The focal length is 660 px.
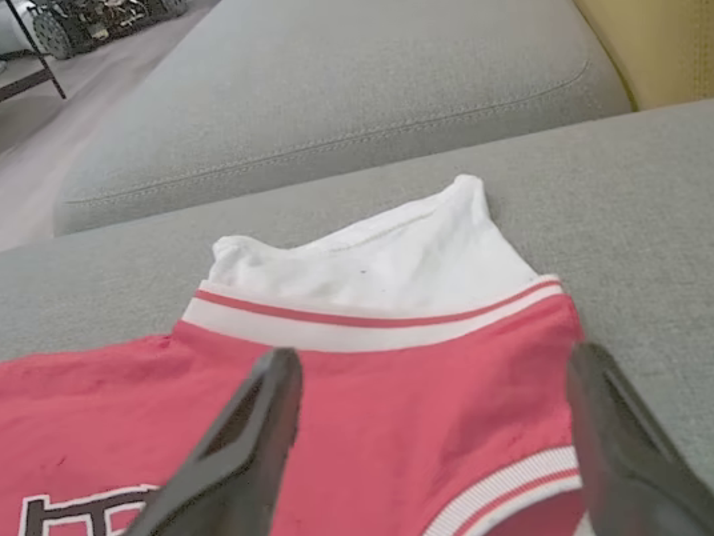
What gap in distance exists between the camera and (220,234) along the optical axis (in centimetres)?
38.8

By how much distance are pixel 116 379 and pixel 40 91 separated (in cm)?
282.4

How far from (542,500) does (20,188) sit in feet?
6.29

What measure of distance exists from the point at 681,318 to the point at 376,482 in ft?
0.39

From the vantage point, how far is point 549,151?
356 mm

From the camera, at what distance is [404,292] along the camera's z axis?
0.866ft

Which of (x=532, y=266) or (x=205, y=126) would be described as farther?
(x=205, y=126)

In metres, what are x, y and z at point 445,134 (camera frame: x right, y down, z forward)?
(0.075, -0.111, 0.554)

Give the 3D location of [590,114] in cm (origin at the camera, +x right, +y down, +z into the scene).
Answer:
(19.7, -13.0, 54.6)

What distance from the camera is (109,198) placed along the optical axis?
2.075 feet

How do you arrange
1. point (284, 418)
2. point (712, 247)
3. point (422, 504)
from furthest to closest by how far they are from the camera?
1. point (712, 247)
2. point (422, 504)
3. point (284, 418)

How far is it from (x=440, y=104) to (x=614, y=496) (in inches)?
20.08

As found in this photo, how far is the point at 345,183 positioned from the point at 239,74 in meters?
0.35

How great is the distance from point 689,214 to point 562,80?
1.046 ft

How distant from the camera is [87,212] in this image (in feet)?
2.10

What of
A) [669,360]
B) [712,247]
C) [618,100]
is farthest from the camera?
[618,100]

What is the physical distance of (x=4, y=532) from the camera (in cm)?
23.2

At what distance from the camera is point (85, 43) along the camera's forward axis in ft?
10.34

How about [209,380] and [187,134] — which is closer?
[209,380]

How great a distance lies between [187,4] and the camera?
3334 mm

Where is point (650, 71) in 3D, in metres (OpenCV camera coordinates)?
(0.243, -0.163, 0.532)

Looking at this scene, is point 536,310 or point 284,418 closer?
point 284,418

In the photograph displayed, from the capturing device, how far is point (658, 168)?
30.4cm
